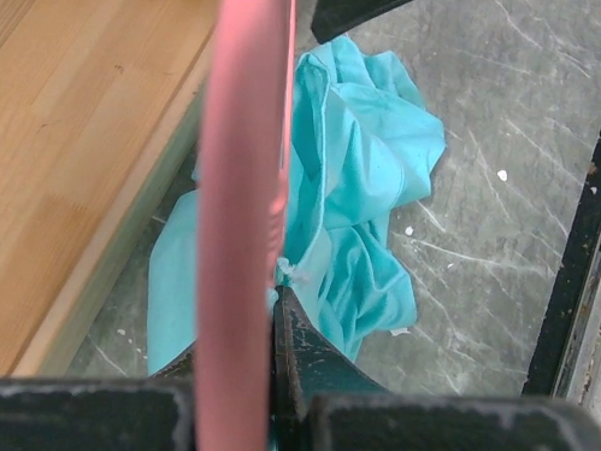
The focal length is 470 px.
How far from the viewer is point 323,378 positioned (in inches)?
3.09

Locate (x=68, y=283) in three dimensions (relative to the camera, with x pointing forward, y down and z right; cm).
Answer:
(34.2, 4.4, -17.5)

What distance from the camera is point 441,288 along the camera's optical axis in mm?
415

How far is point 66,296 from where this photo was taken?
0.340 meters

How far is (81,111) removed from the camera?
43.6 cm

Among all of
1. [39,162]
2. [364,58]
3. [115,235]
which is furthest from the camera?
[364,58]

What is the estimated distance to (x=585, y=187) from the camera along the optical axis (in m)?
0.464

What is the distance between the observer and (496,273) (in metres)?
0.423

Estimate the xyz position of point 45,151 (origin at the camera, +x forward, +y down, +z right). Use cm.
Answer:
(42.2, -6.9, -23.6)

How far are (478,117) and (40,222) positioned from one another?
41.9 centimetres

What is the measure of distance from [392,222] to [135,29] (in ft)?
1.036

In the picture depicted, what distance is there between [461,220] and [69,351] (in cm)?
35.4

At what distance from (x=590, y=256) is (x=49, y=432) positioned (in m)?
0.497

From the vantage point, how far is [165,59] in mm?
457

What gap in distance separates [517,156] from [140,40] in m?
0.382

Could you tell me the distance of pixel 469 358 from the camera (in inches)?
15.74

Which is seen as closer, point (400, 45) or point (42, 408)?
point (42, 408)

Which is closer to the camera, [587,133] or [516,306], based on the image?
[516,306]

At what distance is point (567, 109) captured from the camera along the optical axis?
47.6 centimetres

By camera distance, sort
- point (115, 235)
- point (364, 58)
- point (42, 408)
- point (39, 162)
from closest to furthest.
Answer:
point (42, 408) → point (115, 235) → point (39, 162) → point (364, 58)

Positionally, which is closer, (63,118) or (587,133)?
(63,118)

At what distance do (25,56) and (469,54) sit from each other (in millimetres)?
440

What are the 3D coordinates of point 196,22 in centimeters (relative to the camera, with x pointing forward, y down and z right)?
(47.1, -20.4, -10.4)
